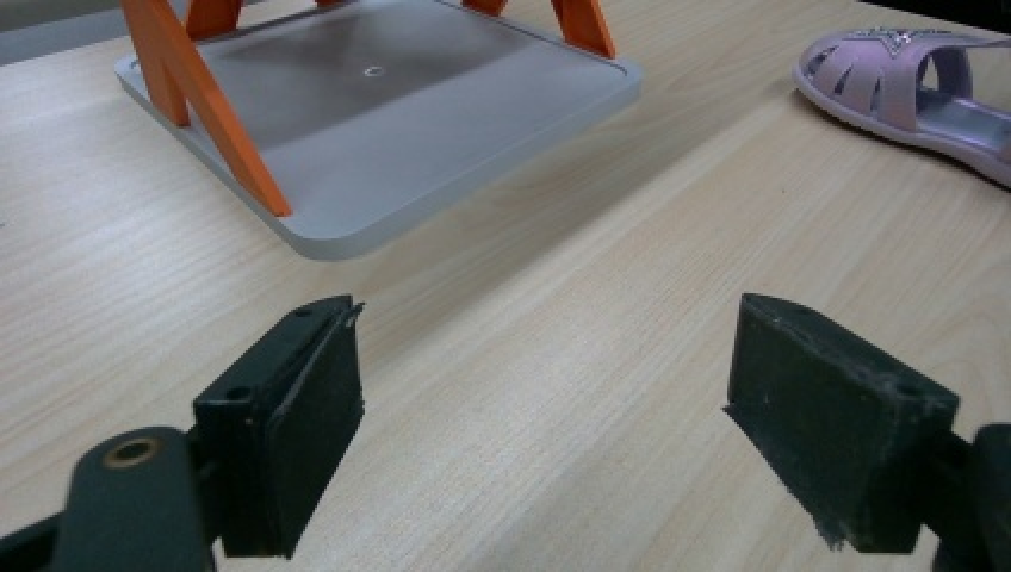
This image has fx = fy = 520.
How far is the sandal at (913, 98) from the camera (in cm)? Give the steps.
Actual span ~ 6.0 cm
Edge pixels: (896, 142), (940, 31)
Span in pixels = sqrt((940 - 896)**2 + (142 - 31)**2) = 119 px
Distance = focal length * actual span / span in pixels = 520 * 6.0 / 119 = 26.2 cm
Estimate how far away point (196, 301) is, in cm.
19.8
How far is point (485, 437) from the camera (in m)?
0.159
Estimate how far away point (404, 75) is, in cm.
32.3
